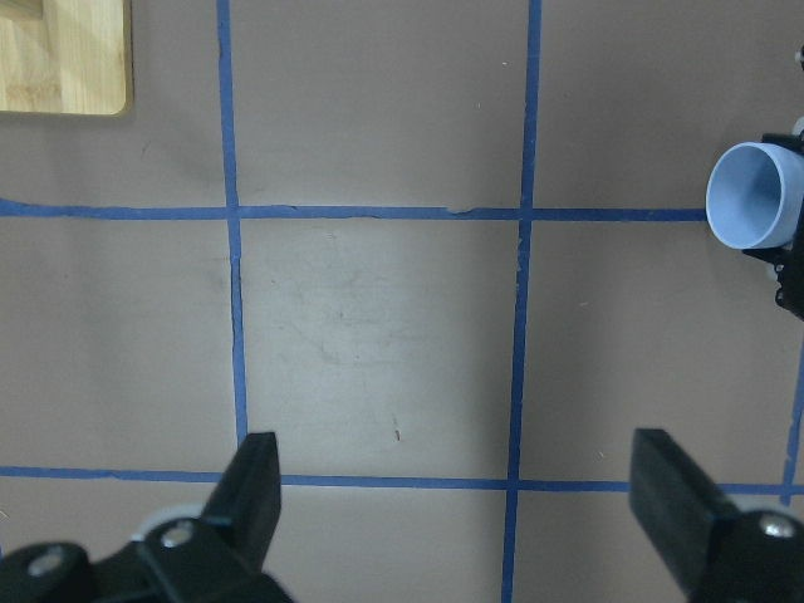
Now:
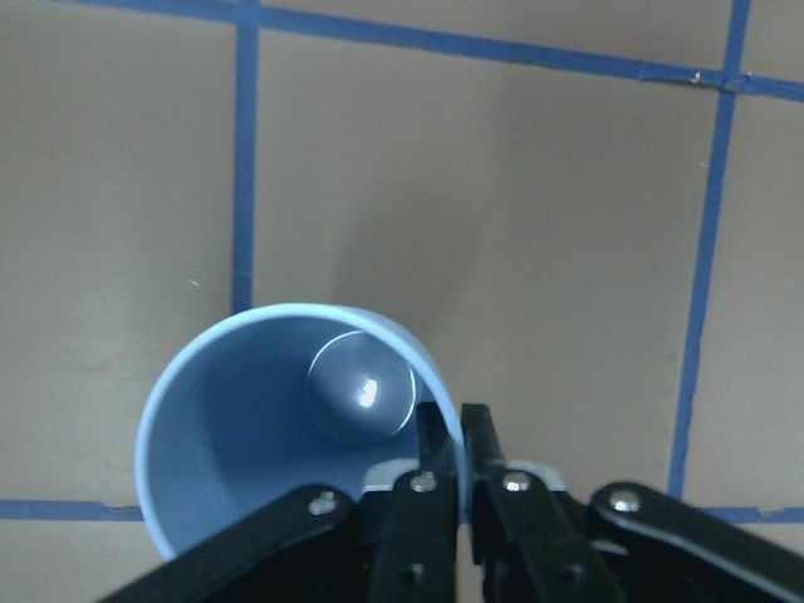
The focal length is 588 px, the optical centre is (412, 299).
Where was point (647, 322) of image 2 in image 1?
out of view
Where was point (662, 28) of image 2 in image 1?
out of view
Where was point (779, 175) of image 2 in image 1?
out of view
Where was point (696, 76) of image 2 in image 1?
out of view
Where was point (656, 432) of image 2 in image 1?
out of view
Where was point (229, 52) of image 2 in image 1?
out of view
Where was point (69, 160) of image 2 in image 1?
out of view
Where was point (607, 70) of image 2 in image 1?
out of view
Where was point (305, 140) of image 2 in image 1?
out of view
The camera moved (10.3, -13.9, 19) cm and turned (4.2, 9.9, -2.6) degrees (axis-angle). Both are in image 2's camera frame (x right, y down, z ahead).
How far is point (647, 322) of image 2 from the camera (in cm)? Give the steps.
Same point in image 1: out of view, so can't triangulate
Depth ≈ 31.6 cm
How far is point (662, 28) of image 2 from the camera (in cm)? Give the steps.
Same point in image 1: out of view, so can't triangulate
Depth ≈ 29.6 cm
